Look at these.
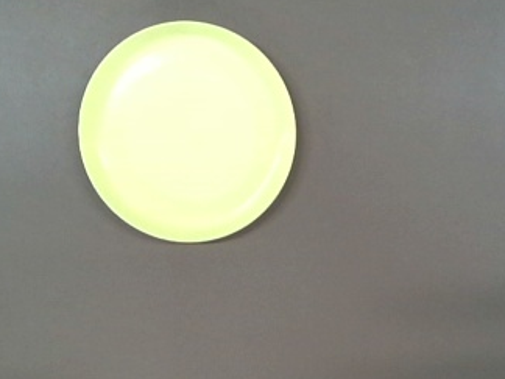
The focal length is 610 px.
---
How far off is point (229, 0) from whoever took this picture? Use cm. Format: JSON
{"result_cm": 53.3}
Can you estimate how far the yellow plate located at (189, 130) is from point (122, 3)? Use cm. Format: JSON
{"result_cm": 12.0}
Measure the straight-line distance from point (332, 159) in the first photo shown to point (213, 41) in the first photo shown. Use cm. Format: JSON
{"result_cm": 14.3}
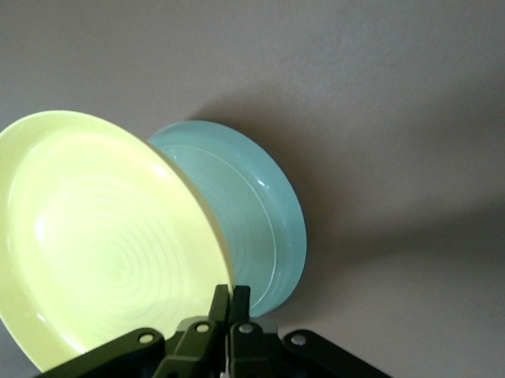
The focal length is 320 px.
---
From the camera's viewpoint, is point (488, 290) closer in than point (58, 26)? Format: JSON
{"result": true}
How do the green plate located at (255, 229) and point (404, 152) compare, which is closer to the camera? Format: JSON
{"result": "point (404, 152)"}
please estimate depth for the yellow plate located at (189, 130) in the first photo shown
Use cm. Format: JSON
{"result_cm": 53.1}
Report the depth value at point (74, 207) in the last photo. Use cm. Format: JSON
{"result_cm": 18.6}
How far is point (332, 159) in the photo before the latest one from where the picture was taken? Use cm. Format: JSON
{"result_cm": 53.6}
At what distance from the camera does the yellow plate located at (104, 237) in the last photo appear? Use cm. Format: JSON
{"result_cm": 18.5}
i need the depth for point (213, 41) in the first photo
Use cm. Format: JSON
{"result_cm": 52.1}
